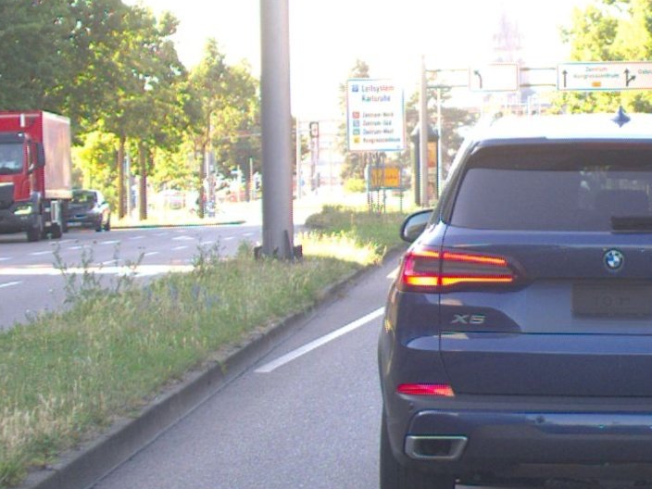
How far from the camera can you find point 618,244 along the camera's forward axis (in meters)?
11.8

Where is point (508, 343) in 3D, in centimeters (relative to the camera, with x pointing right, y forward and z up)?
(69, 1189, -37)

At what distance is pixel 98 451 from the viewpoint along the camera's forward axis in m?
15.0

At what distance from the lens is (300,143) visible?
135 feet

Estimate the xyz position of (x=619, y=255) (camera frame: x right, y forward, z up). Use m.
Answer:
(1.09, 11.74, -0.04)

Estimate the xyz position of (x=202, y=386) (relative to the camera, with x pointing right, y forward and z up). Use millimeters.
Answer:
(-752, 19477, -860)

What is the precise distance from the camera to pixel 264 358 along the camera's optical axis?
23.3 meters

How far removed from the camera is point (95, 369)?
65.0ft

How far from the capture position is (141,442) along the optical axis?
630 inches

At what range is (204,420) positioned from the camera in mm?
18900

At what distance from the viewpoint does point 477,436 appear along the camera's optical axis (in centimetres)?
1179

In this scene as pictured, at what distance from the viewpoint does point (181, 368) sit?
20242mm
